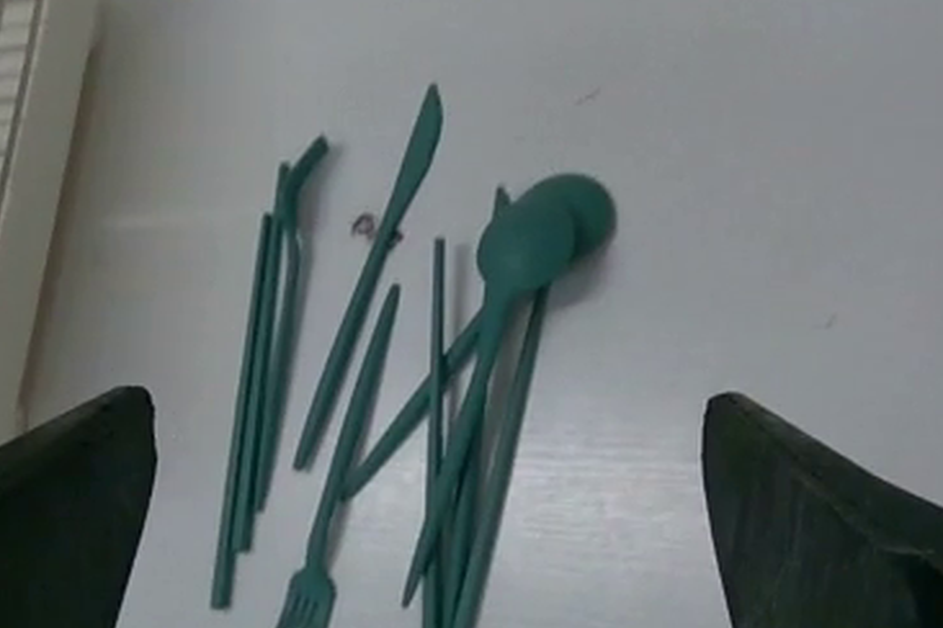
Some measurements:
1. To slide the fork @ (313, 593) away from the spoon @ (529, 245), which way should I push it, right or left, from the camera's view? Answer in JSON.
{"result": "left"}
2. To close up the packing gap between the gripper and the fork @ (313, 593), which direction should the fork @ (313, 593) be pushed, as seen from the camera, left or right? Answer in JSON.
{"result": "right"}
